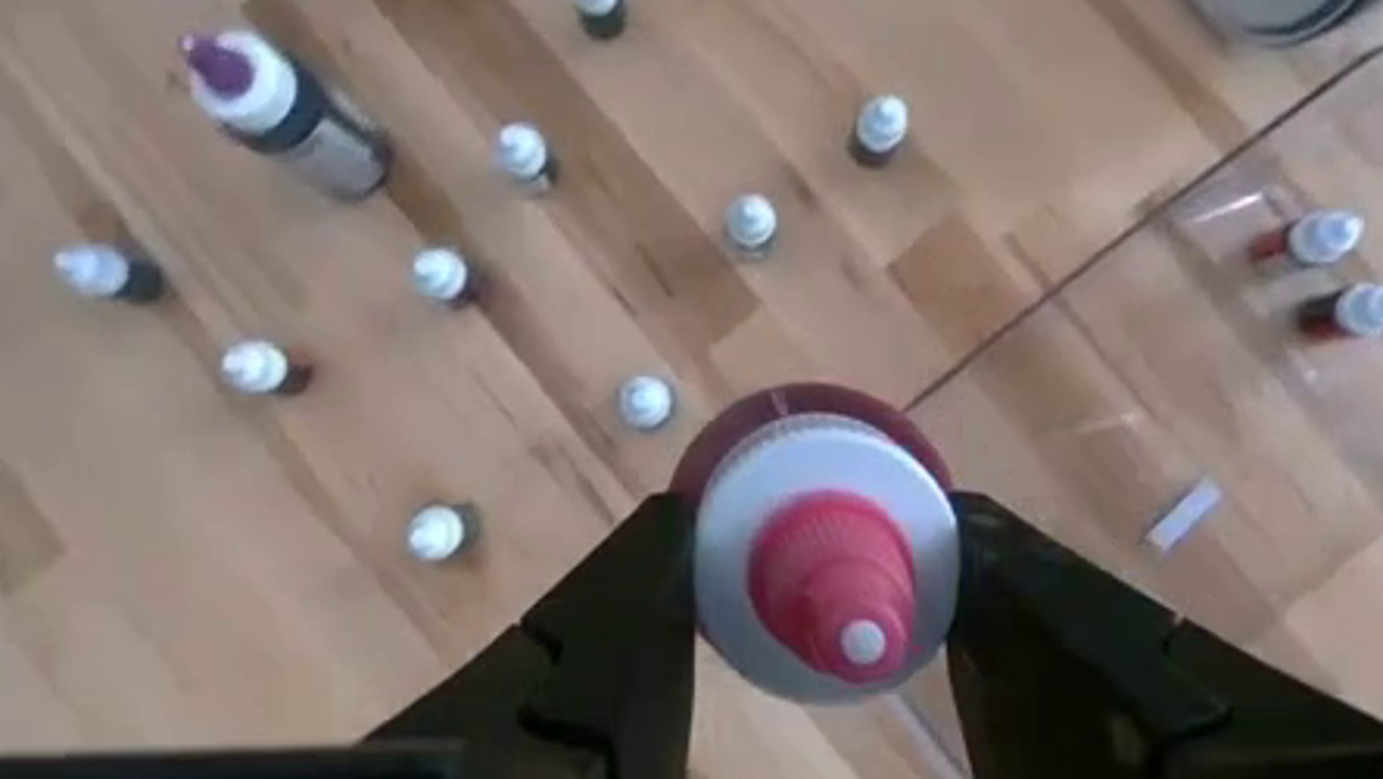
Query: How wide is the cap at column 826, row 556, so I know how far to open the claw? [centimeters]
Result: It measures about 1.5 centimeters.
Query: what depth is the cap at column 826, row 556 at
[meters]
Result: About 0.090 meters from the camera.
